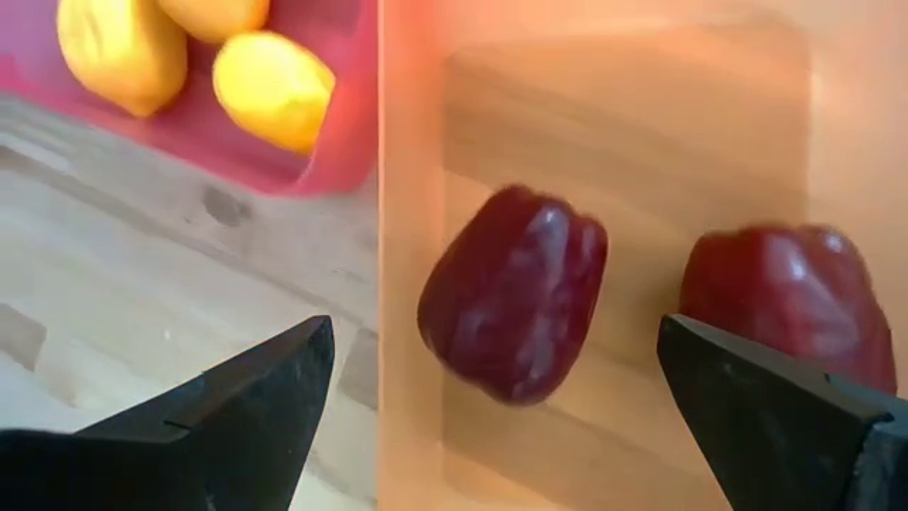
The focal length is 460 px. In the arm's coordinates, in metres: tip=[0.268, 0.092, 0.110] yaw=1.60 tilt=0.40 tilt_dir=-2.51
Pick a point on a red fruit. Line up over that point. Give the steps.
Red fruit: at (508, 297)
Spot straight below the gripper: (530, 303)
Gap right in the image ≈ -0.008 m
Gap up in the image ≈ 0.002 m
Image right, in the arm's axes = (cos(yaw), sin(yaw)) = (cos(1.60), sin(1.60)) = (-0.029, 1.000)
Image up, in the arm's axes = (-sin(yaw), cos(yaw)) = (-1.000, -0.029)
Move = gap right * image right + gap up * image up = -0.008 * (-0.029, 1.000) + 0.002 * (-1.000, -0.029) = (-0.002, -0.008) m
New position = tip + move = (0.268, 0.092) + (-0.002, -0.008) = (0.266, 0.084) m
Distance to move = sqrt((-0.002)^2 + (-0.008)^2) = 0.008 m
Lined up to begin with (within 0.02 m)? 0.008 < 0.02, so yes
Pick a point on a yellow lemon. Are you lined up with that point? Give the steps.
Yellow lemon: at (273, 77)
Spot straight below the gripper: (530, 303)
Gap right in the image ≈ -0.115 m
Gap up in the image ≈ 0.094 m
Image right, in the arm's axes = (cos(yaw), sin(yaw)) = (cos(1.60), sin(1.60)) = (-0.029, 1.000)
Image up, in the arm's axes = (-sin(yaw), cos(yaw)) = (-1.000, -0.029)
Move = gap right * image right + gap up * image up = -0.115 * (-0.029, 1.000) + 0.094 * (-1.000, -0.029) = (-0.091, -0.118) m
New position = tip + move = (0.268, 0.092) + (-0.091, -0.118) = (0.177, -0.026) m
Distance to move = sqrt((-0.091)^2 + (-0.118)^2) = 0.149 m
Lined up (within 0.02 m)? 0.149 >= 0.02, so no
